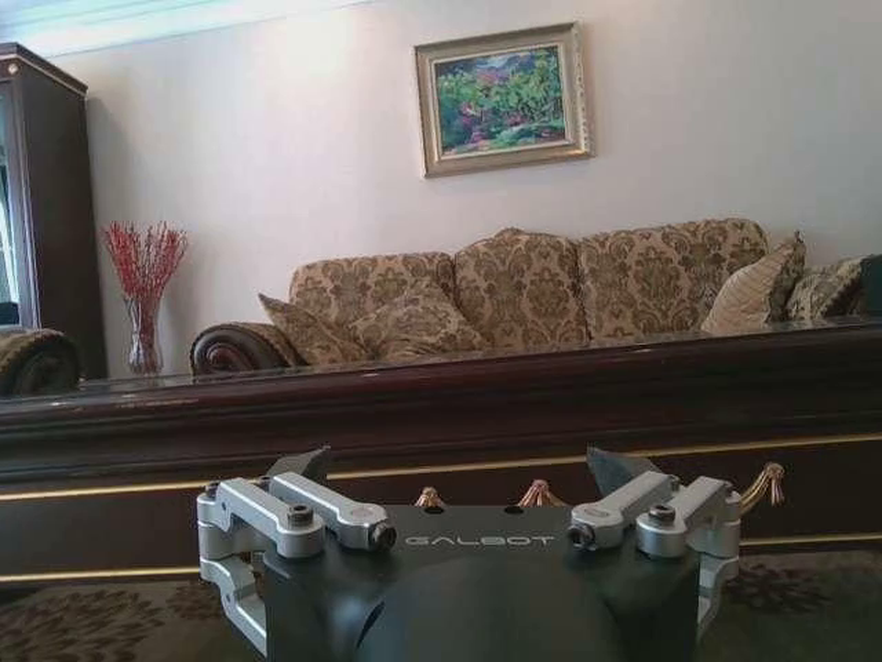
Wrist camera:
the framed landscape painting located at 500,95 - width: 76.5 centimetres.
